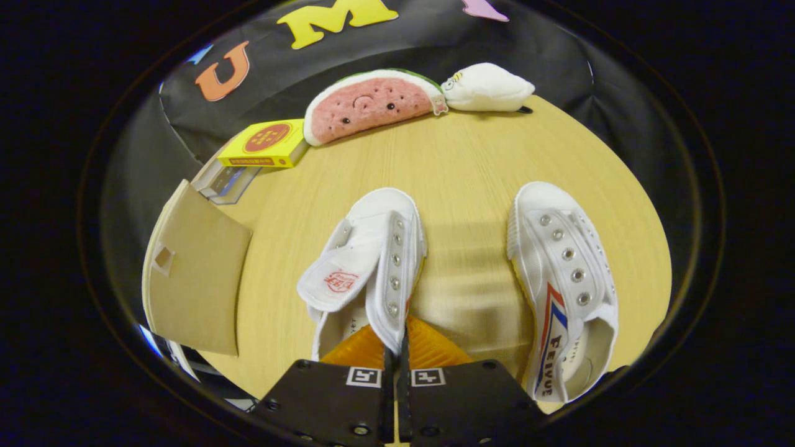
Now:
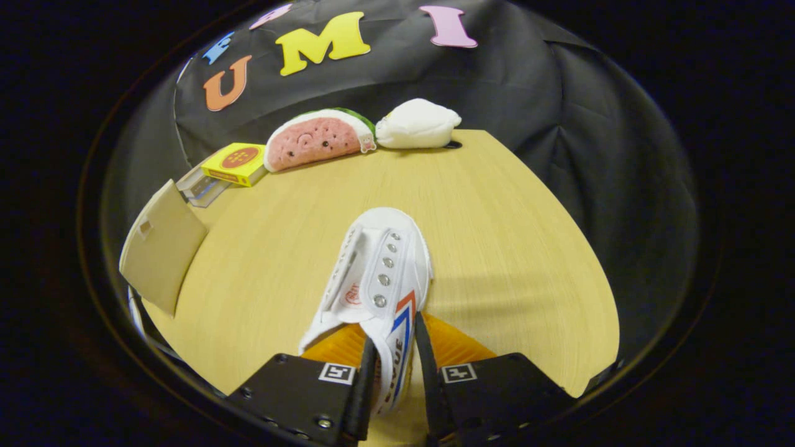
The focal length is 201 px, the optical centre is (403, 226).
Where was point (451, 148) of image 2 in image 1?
[525, 113]
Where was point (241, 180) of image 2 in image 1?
[279, 162]
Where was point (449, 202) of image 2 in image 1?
[562, 172]
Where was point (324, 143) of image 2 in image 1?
[389, 105]
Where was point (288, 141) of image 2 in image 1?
[340, 107]
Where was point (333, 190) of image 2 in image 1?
[430, 158]
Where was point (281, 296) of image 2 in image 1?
[443, 303]
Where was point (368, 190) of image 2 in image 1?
[478, 158]
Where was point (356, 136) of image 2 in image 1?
[427, 97]
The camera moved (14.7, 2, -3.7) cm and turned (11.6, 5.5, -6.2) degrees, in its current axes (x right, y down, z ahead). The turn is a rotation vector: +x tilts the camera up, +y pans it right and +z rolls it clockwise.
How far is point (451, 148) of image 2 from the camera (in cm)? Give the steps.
Match in image 1: (525, 113)
Lens distortion: too large to triangulate
Depth by eye ≈ 43.8 cm
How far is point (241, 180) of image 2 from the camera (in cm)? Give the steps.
Match in image 1: (279, 162)
Lens distortion: too large to triangulate
Depth by eye ≈ 40.7 cm
